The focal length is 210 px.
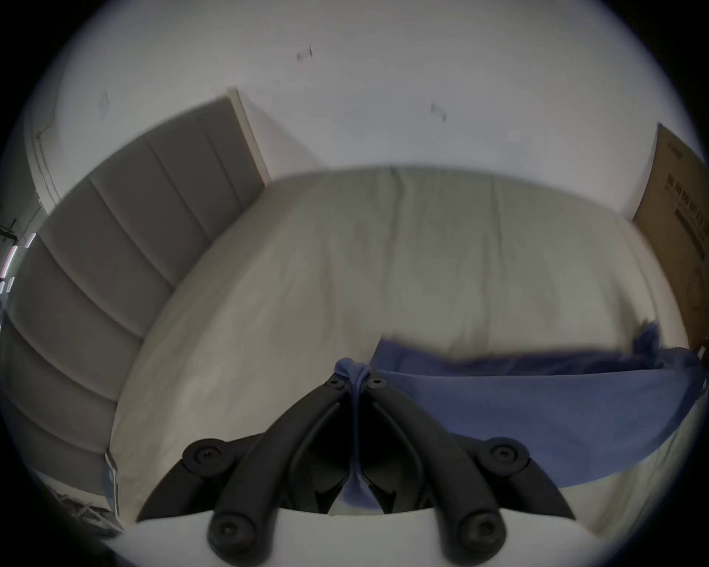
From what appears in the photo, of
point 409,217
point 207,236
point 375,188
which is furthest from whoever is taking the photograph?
point 207,236

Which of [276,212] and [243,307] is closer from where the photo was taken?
[243,307]

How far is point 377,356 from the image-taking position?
0.20 m

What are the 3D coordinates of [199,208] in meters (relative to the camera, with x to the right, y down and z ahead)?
(-0.400, -0.196, 0.424)

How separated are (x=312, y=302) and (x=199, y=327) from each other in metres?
0.18

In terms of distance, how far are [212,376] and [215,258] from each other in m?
0.24

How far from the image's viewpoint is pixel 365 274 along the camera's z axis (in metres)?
0.27

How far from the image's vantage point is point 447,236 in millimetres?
291

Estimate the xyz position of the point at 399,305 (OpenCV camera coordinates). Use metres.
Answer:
(0.050, 0.024, 0.232)

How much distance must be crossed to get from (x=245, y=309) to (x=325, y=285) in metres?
0.12

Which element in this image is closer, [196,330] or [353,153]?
[196,330]

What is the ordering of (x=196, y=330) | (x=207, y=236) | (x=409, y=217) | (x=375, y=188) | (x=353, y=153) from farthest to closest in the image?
(x=353, y=153) → (x=207, y=236) → (x=375, y=188) → (x=409, y=217) → (x=196, y=330)

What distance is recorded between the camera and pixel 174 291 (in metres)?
0.32

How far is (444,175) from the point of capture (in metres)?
0.42

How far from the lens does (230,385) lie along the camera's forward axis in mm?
196

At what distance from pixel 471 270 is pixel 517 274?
0.07 meters

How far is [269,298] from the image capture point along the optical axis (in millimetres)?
267

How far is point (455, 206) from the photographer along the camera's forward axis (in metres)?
0.34

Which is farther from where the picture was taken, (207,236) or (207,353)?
(207,236)

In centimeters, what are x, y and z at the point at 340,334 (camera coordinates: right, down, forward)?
(-1.6, 5.4, 22.0)

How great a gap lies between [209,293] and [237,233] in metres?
0.16

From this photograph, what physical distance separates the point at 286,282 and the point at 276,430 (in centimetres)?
24.0

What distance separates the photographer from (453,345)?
19.3cm
